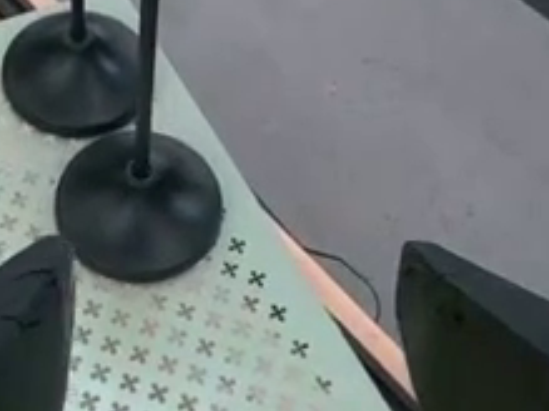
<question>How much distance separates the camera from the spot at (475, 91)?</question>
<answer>Somewhere near 70.3in.</answer>
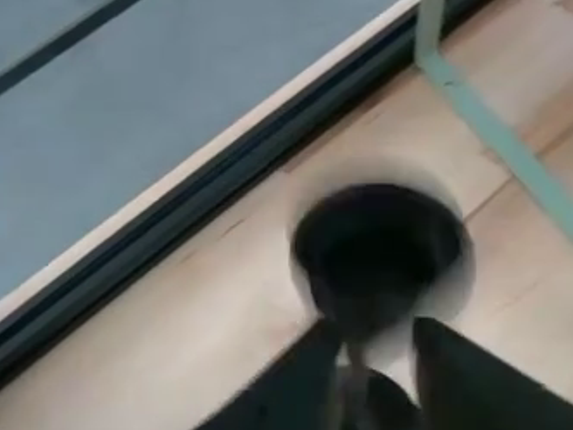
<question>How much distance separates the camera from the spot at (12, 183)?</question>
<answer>Somewhere near 58.7in.</answer>
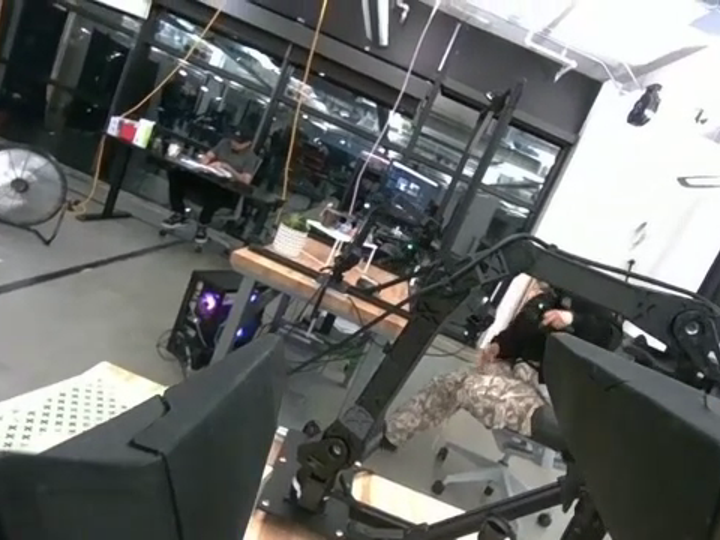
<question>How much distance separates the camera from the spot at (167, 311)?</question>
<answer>Somewhere near 126.4in.</answer>
